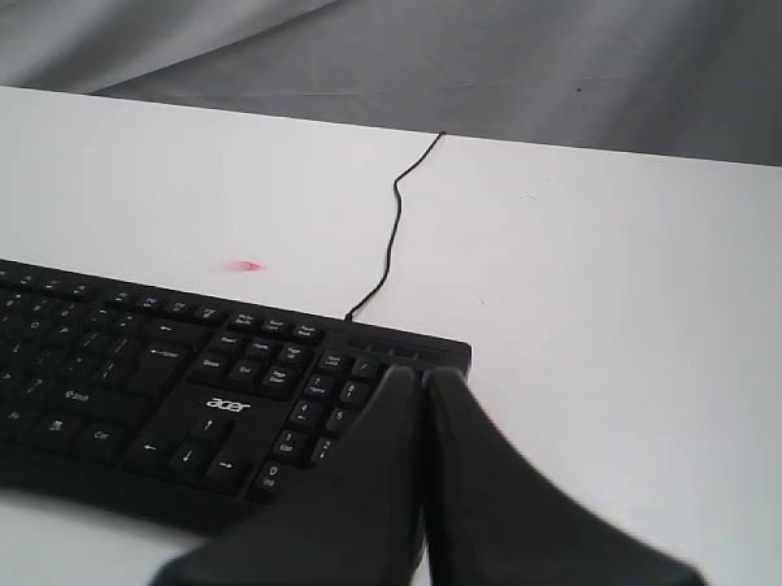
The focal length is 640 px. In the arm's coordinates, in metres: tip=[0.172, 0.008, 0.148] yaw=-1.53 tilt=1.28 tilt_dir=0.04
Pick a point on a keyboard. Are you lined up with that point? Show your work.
Keyboard: pixel (165, 406)
Where the gripper would land if it went straight down: below the picture
Gap right in the picture ≈ -0.120 m
Gap up in the picture ≈ 0.136 m
Picture right, in the arm's axes = (cos(yaw), sin(yaw)) = (cos(-1.53), sin(-1.53)) = (0.041, -0.999)
Picture up, in the arm's axes = (-sin(yaw), cos(yaw)) = (0.999, 0.041)
Move = gap right × picture right + gap up × picture up = -0.120 × (0.041, -0.999) + 0.136 × (0.999, 0.041) = (0.131, 0.125) m
Goal = tip + move = (0.172, 0.008) + (0.131, 0.125) = (0.303, 0.133) m
Length of the move = √(0.131² + 0.125²) = 0.181 m
Lined up (within 0.02 m)? 0.181 ≥ 0.02, so no
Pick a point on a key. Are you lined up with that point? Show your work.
Key: pixel (160, 363)
Where the gripper would land if it went straight down: below the picture
Gap right in the picture ≈ -0.130 m
Gap up in the picture ≈ 0.163 m
Picture right, in the arm's axes = (cos(yaw), sin(yaw)) = (cos(-1.53), sin(-1.53)) = (0.041, -0.999)
Picture up, in the arm's axes = (-sin(yaw), cos(yaw)) = (0.999, 0.041)
Move = gap right × picture right + gap up × picture up = -0.130 × (0.041, -0.999) + 0.163 × (0.999, 0.041) = (0.158, 0.137) m
Goal = tip + move = (0.172, 0.008) + (0.158, 0.137) = (0.330, 0.145) m
Length of the move = √(0.158² + 0.137²) = 0.209 m
Lined up (within 0.02 m)? 0.209 ≥ 0.02, so no
